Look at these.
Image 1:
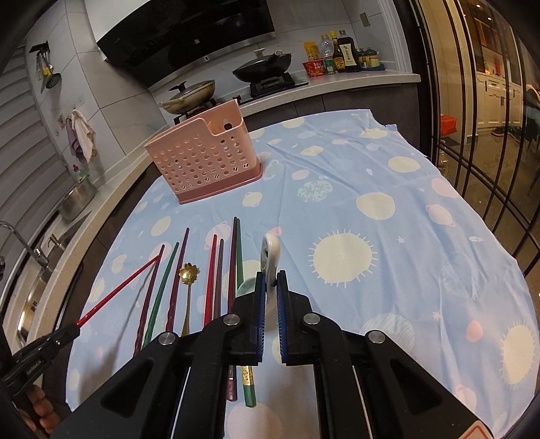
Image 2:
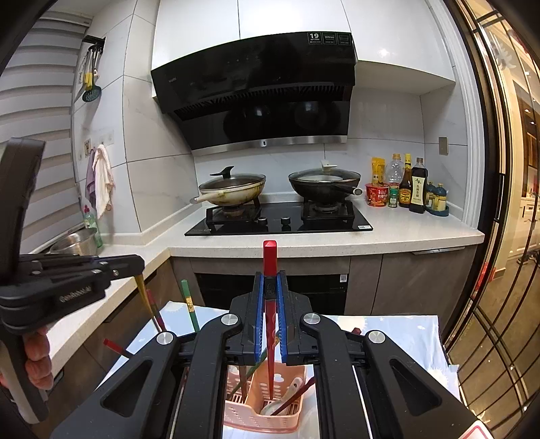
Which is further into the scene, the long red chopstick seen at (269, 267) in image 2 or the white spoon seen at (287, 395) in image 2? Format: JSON {"result": "white spoon"}
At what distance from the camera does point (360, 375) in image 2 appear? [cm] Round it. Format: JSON {"result_cm": 6}
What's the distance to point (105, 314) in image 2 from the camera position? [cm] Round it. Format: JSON {"result_cm": 40}
